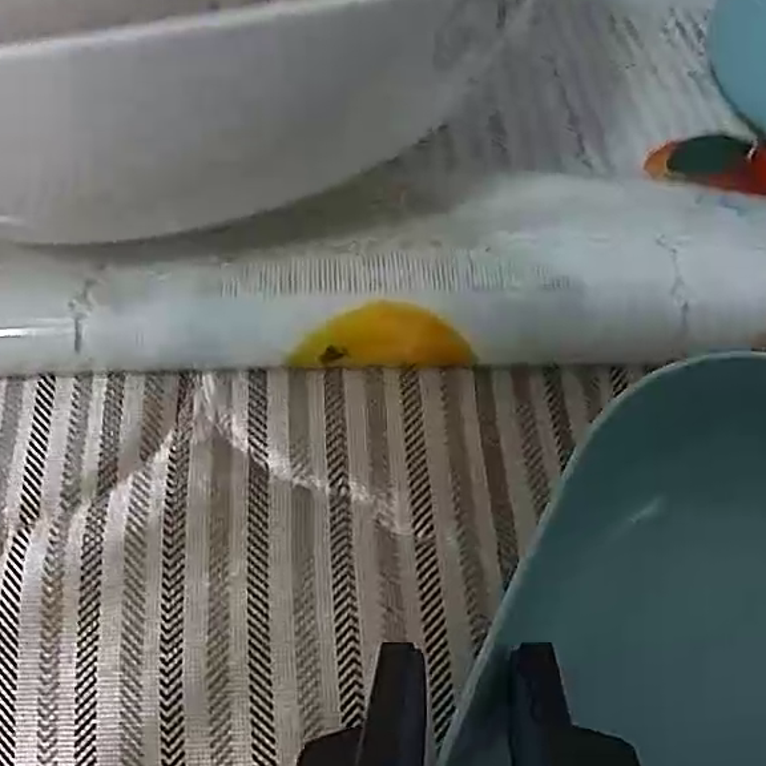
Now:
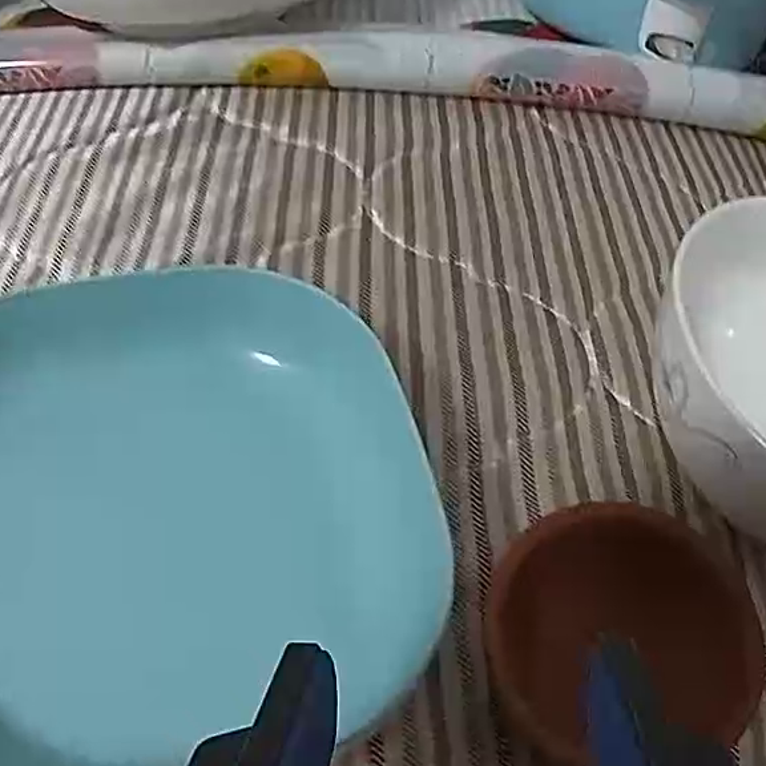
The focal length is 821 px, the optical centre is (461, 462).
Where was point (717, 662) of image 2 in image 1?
out of view
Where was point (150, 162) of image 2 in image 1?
[130, 629]
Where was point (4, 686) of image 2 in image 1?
out of view
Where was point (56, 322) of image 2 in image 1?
out of view
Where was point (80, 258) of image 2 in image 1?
out of view
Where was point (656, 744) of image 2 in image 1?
on the gripper
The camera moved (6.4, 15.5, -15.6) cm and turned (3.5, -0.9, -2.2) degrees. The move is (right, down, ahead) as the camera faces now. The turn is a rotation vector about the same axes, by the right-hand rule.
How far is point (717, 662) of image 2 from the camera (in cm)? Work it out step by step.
Match in image 1: out of view, so can't triangulate
Depth by eye ≈ 19.5 cm
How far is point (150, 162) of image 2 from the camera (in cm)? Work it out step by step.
Match in image 1: (130, 629)
Lens distortion: too large to triangulate
Depth by eye ≈ 29.3 cm
